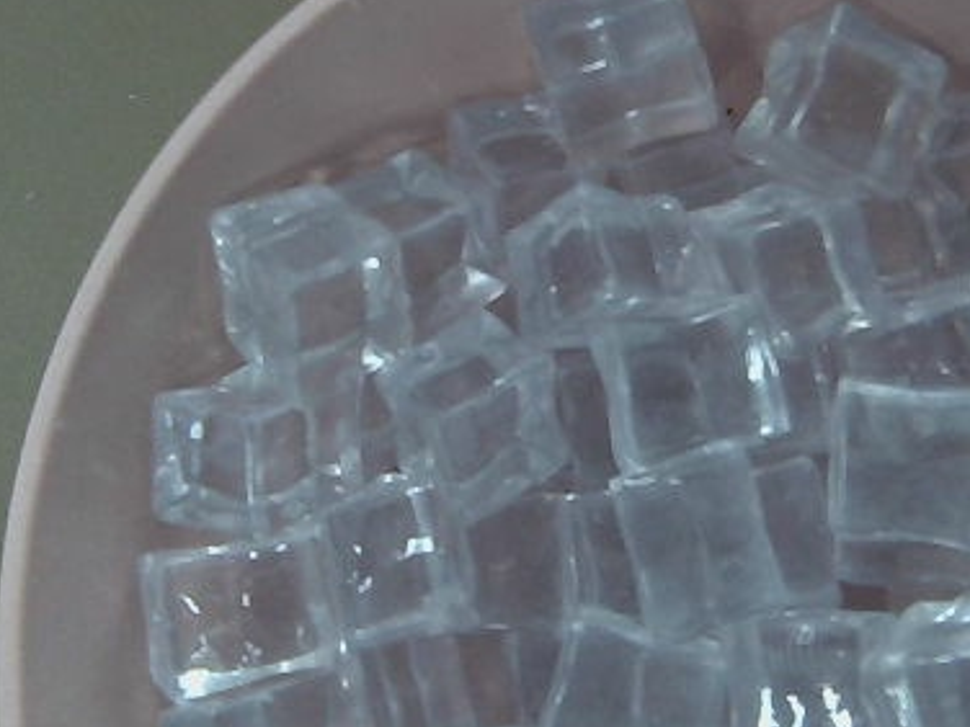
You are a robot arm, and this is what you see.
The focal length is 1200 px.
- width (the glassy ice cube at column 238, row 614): 2.6 cm
